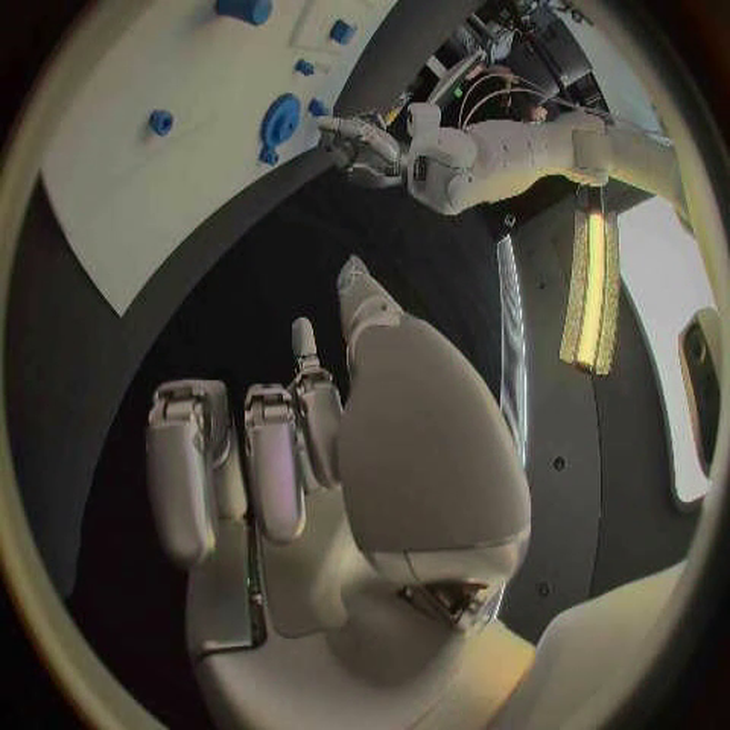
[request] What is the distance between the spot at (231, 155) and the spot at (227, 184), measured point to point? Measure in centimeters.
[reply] 3.6
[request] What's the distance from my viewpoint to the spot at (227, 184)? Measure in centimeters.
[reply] 19.1
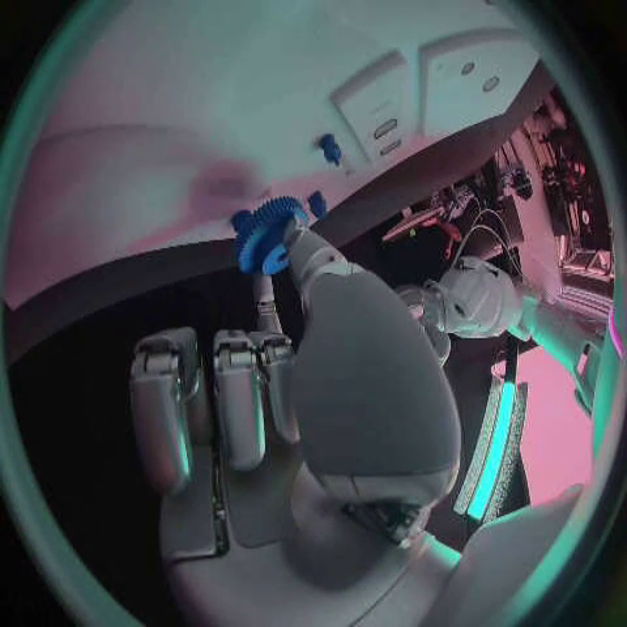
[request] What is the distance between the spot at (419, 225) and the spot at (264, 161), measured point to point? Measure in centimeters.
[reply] 155.9
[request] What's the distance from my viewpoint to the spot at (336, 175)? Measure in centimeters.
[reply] 18.4
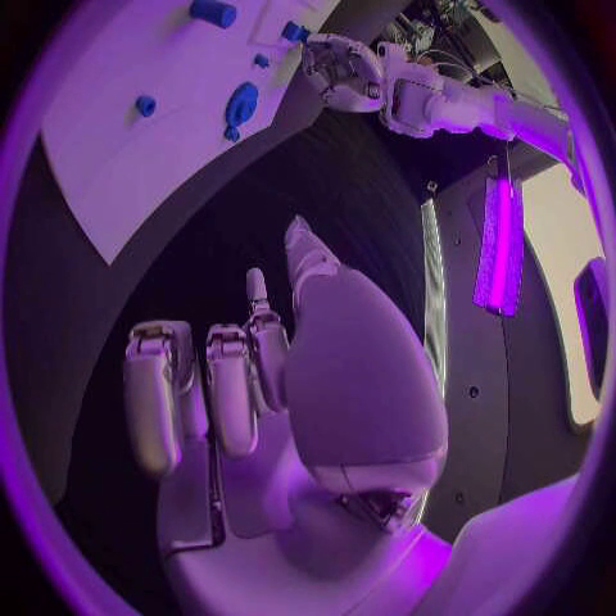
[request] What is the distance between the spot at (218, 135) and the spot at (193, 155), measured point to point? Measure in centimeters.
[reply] 5.3
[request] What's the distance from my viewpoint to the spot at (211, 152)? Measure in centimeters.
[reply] 22.0
